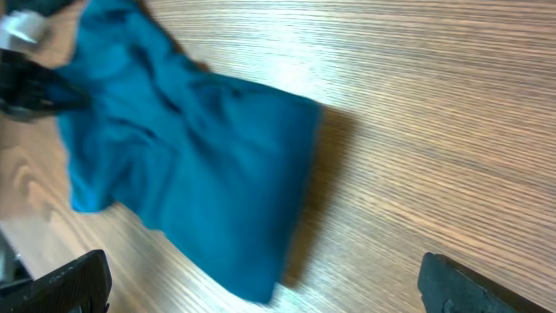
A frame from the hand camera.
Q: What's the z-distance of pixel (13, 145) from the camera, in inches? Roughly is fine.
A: ~28 inches
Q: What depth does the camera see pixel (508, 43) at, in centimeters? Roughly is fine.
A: ~19 centimeters
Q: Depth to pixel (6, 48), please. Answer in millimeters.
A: ~374 millimeters
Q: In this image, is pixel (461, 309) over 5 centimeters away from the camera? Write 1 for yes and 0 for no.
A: 1
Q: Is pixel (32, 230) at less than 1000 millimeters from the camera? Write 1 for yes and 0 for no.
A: 1
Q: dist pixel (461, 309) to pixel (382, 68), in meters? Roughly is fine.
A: ~0.19 meters
